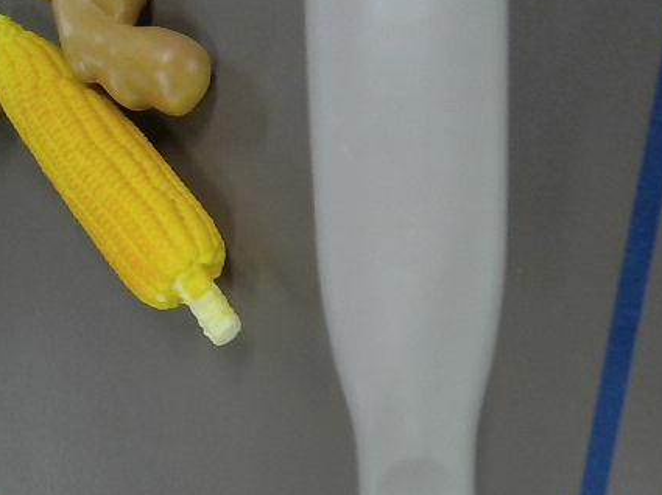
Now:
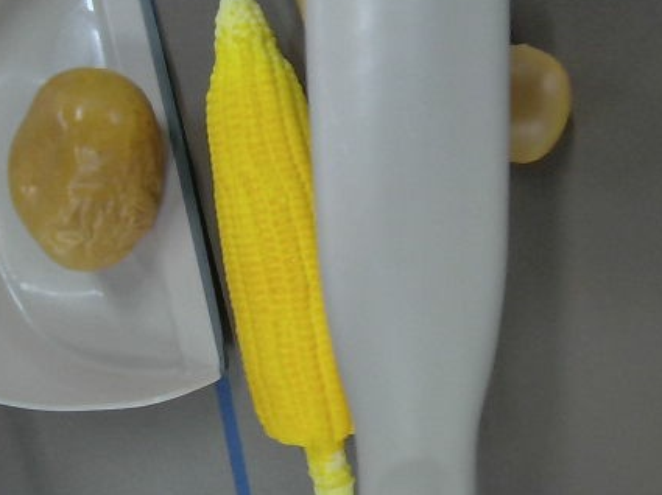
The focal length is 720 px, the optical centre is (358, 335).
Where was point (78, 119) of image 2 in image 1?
out of view
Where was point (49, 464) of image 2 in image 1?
out of view
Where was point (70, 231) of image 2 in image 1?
out of view
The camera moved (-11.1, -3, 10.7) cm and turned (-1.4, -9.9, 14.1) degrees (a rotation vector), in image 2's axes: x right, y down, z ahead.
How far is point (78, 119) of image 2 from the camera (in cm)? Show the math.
Same point in image 1: out of view, so can't triangulate
Depth: about 29.0 cm
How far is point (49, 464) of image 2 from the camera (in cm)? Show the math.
Same point in image 1: out of view, so can't triangulate
Depth: about 48.0 cm
